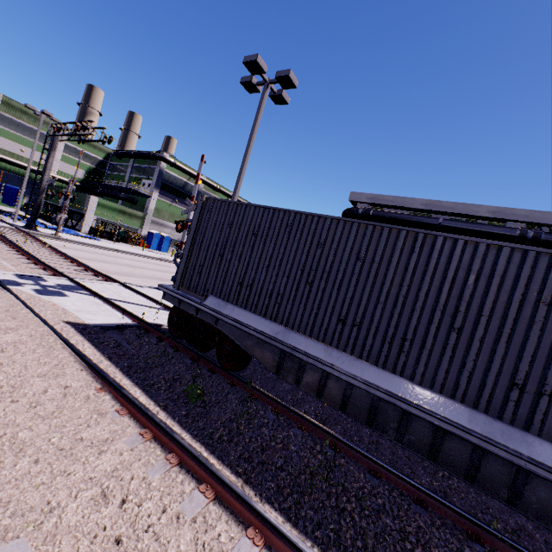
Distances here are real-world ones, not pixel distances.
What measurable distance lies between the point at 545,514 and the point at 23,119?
6101 centimetres

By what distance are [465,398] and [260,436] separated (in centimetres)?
328

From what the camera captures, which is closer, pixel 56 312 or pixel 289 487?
pixel 289 487

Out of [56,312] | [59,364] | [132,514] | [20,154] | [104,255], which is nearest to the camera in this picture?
[132,514]

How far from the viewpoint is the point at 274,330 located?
5.60 meters

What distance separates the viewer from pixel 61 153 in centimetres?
4522

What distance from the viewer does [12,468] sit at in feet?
9.50

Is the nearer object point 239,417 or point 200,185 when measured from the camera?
point 239,417

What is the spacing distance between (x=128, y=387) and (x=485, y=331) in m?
5.79

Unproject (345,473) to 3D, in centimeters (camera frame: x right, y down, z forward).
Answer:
(111, 315, 441)

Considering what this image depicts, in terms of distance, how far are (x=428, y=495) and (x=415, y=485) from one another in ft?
0.66

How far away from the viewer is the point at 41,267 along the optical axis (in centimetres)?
1184

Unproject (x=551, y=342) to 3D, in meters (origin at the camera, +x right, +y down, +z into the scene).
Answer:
(3.58, 0.87, 3.59)

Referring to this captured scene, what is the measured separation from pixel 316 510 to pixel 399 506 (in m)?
1.37

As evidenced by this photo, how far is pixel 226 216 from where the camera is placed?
6922mm

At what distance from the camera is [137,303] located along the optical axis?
10570mm

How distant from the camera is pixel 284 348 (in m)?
5.34

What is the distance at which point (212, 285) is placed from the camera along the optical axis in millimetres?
6836

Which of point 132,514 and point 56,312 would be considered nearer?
point 132,514

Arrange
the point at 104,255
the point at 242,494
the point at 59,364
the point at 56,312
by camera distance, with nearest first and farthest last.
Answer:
the point at 242,494
the point at 59,364
the point at 56,312
the point at 104,255

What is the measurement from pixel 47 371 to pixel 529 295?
7479 mm

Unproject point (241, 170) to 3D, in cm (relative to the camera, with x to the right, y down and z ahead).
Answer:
(-139, -421, 1101)

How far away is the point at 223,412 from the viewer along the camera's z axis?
5207mm
